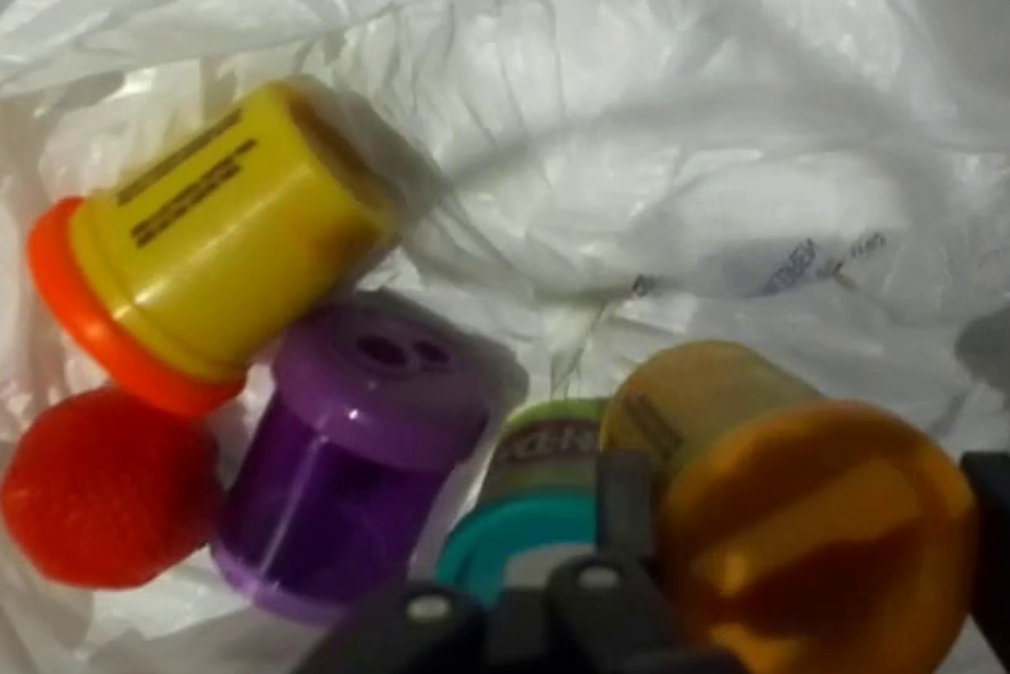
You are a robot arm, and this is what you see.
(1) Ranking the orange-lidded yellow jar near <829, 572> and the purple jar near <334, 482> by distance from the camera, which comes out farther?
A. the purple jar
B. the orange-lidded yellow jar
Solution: A
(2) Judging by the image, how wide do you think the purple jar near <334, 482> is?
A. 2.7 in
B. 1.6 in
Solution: B
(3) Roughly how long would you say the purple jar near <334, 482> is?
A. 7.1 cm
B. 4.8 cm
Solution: A
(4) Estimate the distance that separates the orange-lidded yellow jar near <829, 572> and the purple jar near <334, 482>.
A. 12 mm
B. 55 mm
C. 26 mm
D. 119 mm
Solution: D
